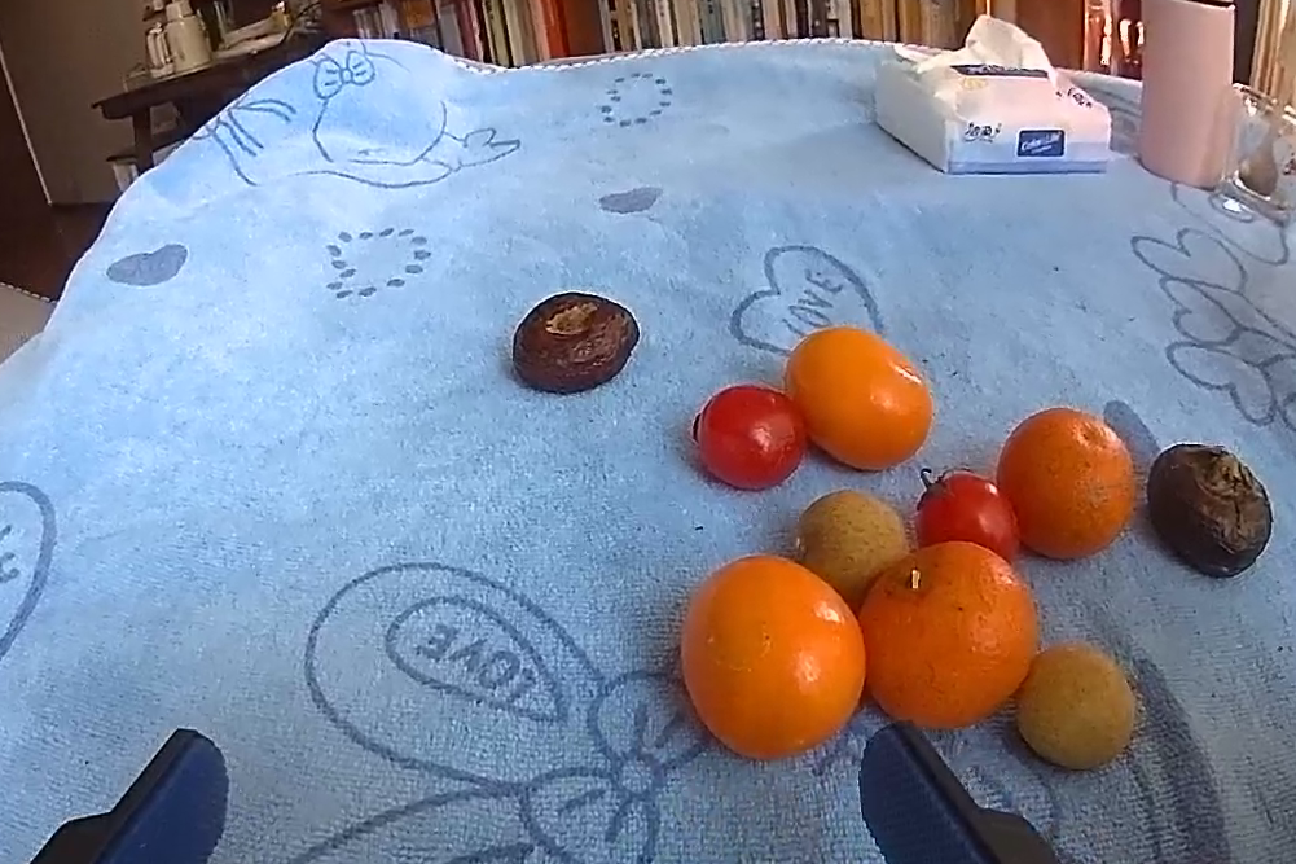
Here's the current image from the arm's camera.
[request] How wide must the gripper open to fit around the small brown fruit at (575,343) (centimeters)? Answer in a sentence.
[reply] Width-wise, the small brown fruit at (575,343) comes in at 4.0 cm.
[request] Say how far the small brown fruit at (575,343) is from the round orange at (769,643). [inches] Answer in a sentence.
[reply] The distance of the small brown fruit at (575,343) from the round orange at (769,643) is about 5.4 in.
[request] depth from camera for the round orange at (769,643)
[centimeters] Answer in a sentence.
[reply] In this image, the depth of the round orange at (769,643) is roughly 14.2 cm.
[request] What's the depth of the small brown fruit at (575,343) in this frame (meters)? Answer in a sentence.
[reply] From the lens, the small brown fruit at (575,343) is about 0.251 m away.
